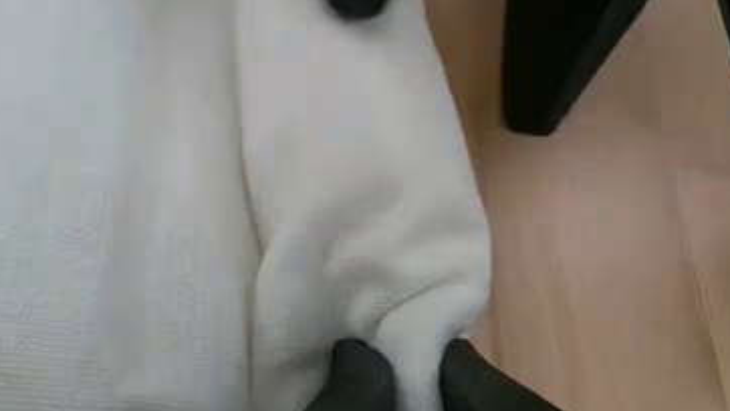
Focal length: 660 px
Operator: The spot at pixel 718,343 — depth? No need to be exact. Don't use digits.
Robot: Sixteen centimetres
Operator: Which is closer to the camera if you compare the spot at pixel 158,268 and the spot at pixel 682,35?
Robot: The spot at pixel 158,268
Operator: How far is the spot at pixel 720,339 from me, looking through this camera? No need to be exact. Don't use digits.
Robot: Sixteen centimetres
Operator: Where along the depth axis is the spot at pixel 317,180, counting from the camera? No need to be exact. Don't use digits.
Robot: Eleven centimetres
